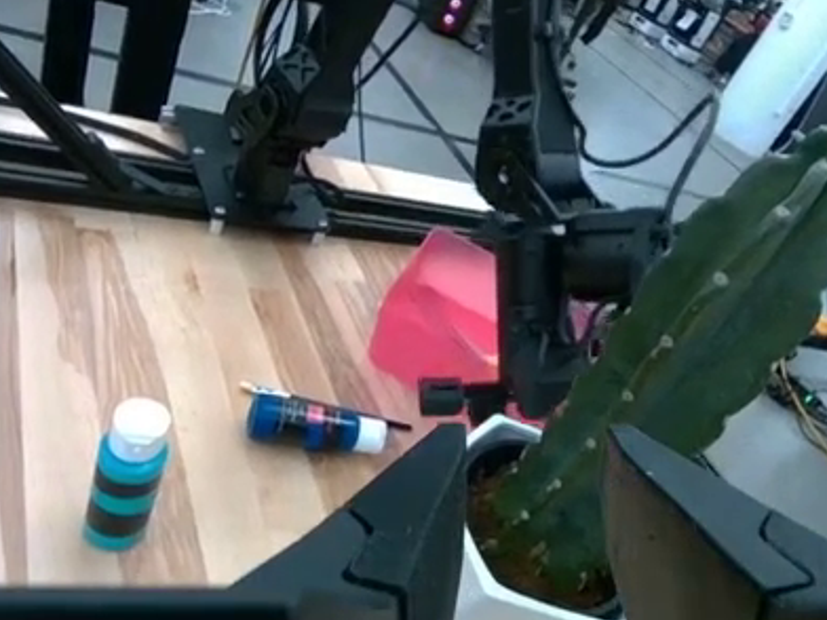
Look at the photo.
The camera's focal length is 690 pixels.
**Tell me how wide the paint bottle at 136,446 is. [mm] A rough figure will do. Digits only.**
33

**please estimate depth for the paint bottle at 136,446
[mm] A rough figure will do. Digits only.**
353

